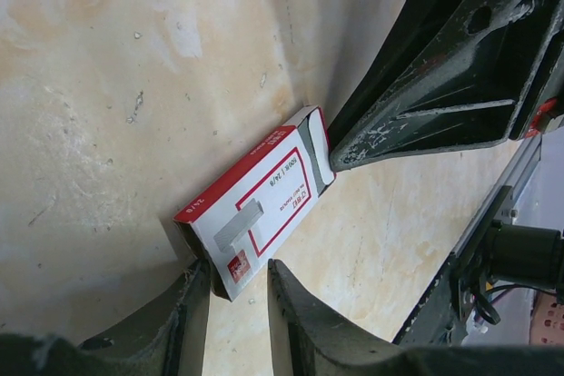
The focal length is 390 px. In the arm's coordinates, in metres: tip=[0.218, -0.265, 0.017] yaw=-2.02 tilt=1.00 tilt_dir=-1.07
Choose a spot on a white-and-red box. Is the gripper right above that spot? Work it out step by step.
White-and-red box: at (243, 215)
Spot straight below the gripper: (235, 268)
Gap right in the image ≈ 0.005 m
Gap up in the image ≈ 0.020 m
Image right, in the arm's axes = (cos(yaw), sin(yaw)) = (cos(-2.02), sin(-2.02)) = (-0.434, -0.901)
Image up, in the arm's axes = (-sin(yaw), cos(yaw)) = (0.901, -0.434)
Move = gap right · image right + gap up · image up = 0.005 · (-0.434, -0.901) + 0.020 · (0.901, -0.434) = (0.016, -0.013) m
Goal = tip + move = (0.218, -0.265) + (0.016, -0.013) = (0.234, -0.278) m
Length of the move = √(0.016² + (-0.013)²) = 0.021 m
Lined up (within 0.02 m)? 0.021 ≥ 0.02, so no
